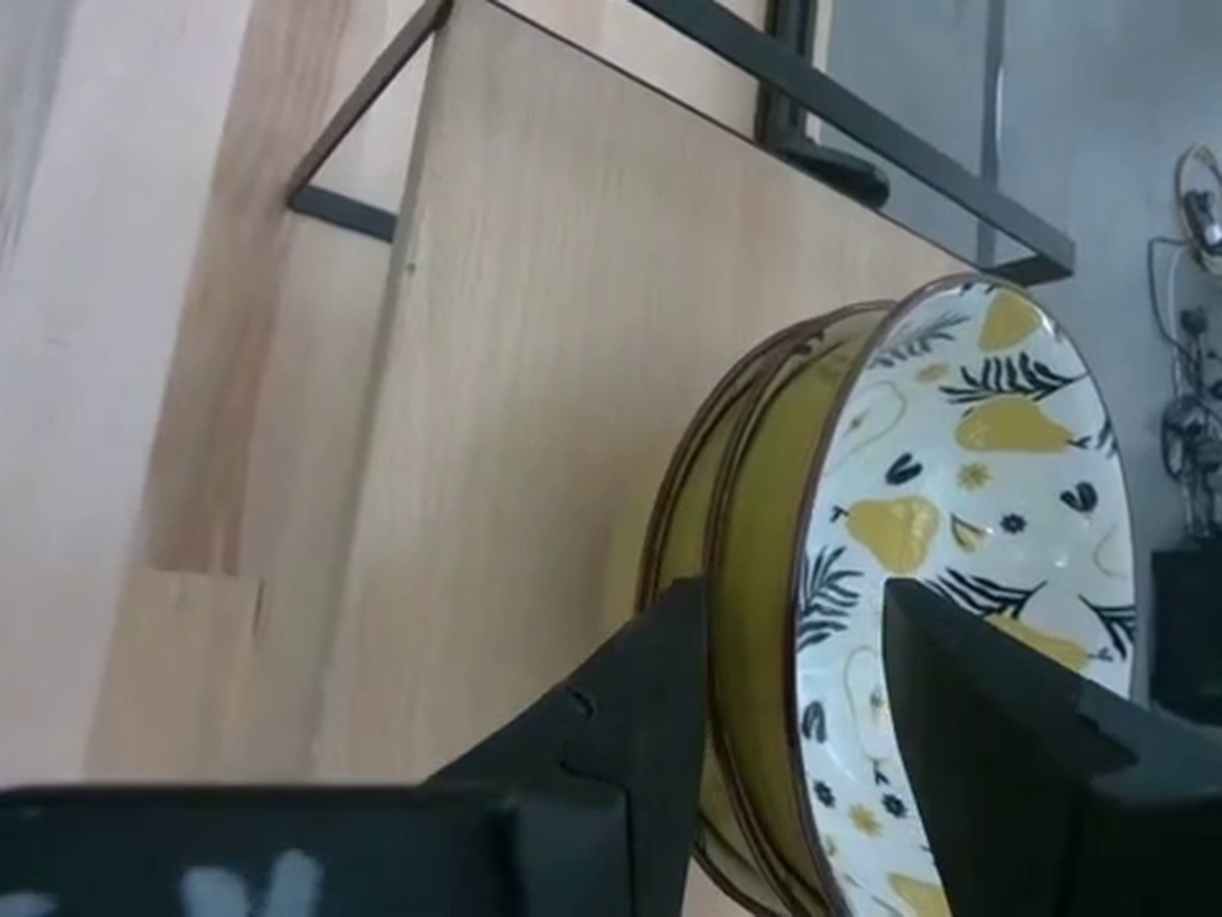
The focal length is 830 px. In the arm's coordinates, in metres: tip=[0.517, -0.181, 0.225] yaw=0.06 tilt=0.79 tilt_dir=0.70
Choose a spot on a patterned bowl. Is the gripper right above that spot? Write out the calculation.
Patterned bowl: pixel (963, 485)
Spot straight below the gripper: (509, 574)
Error right in the image: about 0.068 m
Error up in the image: about 0.019 m
Image right, in the arm's axes = (cos(yaw), sin(yaw)) = (cos(0.06), sin(0.06)) = (0.998, 0.060)
Image up, in the arm's axes = (-sin(yaw), cos(yaw)) = (-0.060, 0.998)
Move = error right * image right + error up * image up = 0.068 * (0.998, 0.060) + 0.019 * (-0.060, 0.998) = (0.067, 0.023) m
New position = tip + move = (0.517, -0.181) + (0.067, 0.023) = (0.584, -0.158) m
Distance to move = sqrt(0.067^2 + 0.023^2) = 0.071 m
Lined up (within 0.02 m)? 0.071 >= 0.02, so no
